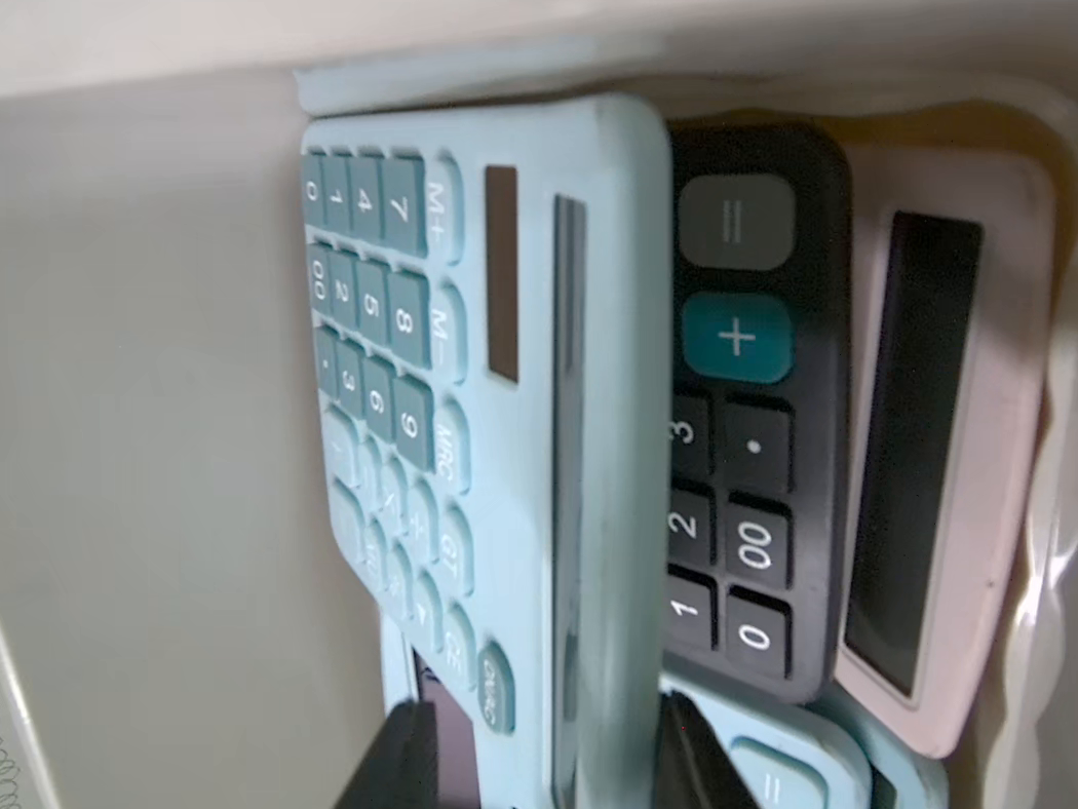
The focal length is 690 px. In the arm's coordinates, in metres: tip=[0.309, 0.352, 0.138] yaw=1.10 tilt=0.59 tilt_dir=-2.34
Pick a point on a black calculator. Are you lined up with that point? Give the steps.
Black calculator: at (753, 423)
Spot straight below the gripper: (718, 497)
Error right in the picture ≈ 0.007 m
Error up in the picture ≈ 0.018 m
Picture right, in the arm's axes = (cos(yaw), sin(yaw)) = (cos(1.10), sin(1.10)) = (0.454, 0.891)
Picture up, in the arm's axes = (-sin(yaw), cos(yaw)) = (-0.891, 0.454)
Move = error right × picture right + error up × picture up = 0.007 × (0.454, 0.891) + 0.018 × (-0.891, 0.454) = (-0.013, 0.014) m
New position = tip + move = (0.309, 0.352) + (-0.013, 0.014) = (0.296, 0.366) m
Length of the move = √((-0.013)² + 0.014²) = 0.019 m
Lined up (within 0.02 m)? 0.019 < 0.02, so yes
